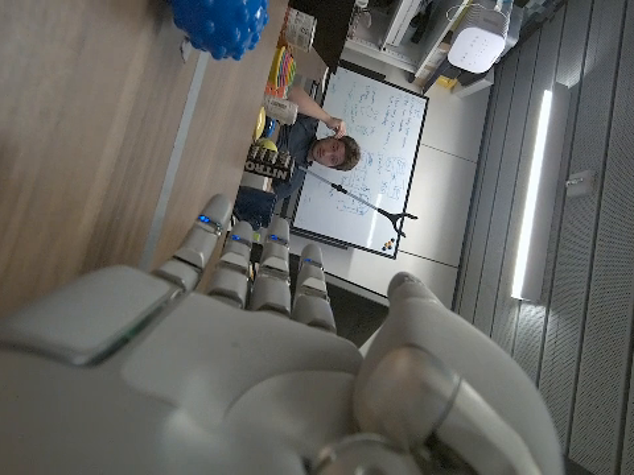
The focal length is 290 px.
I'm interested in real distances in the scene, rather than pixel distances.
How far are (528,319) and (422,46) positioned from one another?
1.89m

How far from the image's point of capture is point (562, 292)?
1475mm

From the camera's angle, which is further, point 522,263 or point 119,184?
point 522,263

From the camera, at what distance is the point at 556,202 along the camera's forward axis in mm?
1632

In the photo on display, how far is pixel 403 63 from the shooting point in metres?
2.26

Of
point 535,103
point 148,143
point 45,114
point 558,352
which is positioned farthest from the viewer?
point 535,103

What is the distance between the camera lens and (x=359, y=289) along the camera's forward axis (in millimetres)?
780

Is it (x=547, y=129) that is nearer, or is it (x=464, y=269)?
(x=547, y=129)

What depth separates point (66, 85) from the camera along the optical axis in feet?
0.45

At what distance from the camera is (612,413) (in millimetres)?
1136

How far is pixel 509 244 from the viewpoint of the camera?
191.3 cm

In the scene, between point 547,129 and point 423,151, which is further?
point 423,151

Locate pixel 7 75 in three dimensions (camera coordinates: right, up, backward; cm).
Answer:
(-11.1, 5.4, -11.2)

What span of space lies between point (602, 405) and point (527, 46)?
2.26 meters

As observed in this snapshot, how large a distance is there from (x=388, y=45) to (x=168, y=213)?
2.48m

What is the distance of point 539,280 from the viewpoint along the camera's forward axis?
1.60 meters

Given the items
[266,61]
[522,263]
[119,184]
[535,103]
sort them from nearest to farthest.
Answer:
[119,184] → [266,61] → [522,263] → [535,103]

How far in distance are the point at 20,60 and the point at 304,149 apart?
162.7 centimetres

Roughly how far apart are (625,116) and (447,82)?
1318 mm

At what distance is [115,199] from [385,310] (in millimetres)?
709

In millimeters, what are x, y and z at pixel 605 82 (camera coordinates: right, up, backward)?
(1530, 759, -1501)

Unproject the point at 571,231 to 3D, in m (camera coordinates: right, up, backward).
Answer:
(1.364, 0.029, -1.509)

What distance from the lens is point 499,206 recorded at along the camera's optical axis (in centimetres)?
209.1
